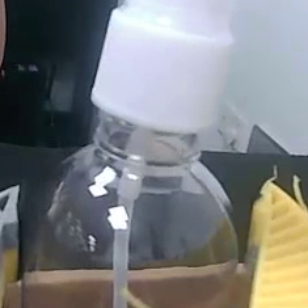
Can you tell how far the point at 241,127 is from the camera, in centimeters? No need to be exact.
I'd estimate 137cm.
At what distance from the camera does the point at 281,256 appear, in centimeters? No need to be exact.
Depth: 11cm.
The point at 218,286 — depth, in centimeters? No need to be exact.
It's about 11cm away.
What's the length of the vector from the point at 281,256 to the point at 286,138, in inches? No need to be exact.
Roughly 45in.
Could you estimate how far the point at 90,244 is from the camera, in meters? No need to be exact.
About 0.11m.
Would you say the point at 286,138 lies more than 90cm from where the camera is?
yes
